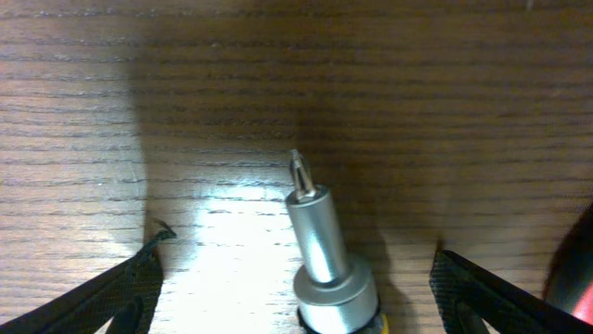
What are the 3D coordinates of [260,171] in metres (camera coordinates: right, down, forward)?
(-0.009, 0.002, 0.083)

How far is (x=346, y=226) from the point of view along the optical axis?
9.0cm

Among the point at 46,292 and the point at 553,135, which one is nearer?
the point at 553,135

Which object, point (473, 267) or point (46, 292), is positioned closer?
point (473, 267)

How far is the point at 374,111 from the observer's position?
2.99 inches

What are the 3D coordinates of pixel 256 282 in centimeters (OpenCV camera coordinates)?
(-1.2, 3.9, 9.9)

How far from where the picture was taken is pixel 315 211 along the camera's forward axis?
7.3 centimetres

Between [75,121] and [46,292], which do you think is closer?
[75,121]

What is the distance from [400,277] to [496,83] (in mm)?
64

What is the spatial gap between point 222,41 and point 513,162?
0.271 feet

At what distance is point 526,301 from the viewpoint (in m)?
0.062

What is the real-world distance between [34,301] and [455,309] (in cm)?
13.6

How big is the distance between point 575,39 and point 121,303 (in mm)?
126

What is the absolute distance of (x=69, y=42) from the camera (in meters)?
0.069

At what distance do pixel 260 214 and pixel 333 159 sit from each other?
0.088ft

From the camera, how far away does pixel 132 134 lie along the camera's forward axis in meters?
0.078

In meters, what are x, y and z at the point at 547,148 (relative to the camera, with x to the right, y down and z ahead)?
(0.068, -0.004, 0.080)

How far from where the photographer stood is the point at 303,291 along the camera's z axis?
8.0 centimetres

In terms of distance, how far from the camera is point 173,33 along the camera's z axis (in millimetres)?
69

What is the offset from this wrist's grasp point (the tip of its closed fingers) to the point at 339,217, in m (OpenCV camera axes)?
(0.014, -0.020, -0.006)

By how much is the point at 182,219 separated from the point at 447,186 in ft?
0.254

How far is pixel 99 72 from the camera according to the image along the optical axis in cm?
7.2

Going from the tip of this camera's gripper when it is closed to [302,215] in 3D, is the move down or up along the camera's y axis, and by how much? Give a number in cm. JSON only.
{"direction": "up", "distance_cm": 2.3}

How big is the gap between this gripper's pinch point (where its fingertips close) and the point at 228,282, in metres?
0.022

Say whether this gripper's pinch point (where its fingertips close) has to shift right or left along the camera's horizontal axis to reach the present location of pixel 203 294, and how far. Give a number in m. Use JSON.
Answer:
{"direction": "left", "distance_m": 0.031}
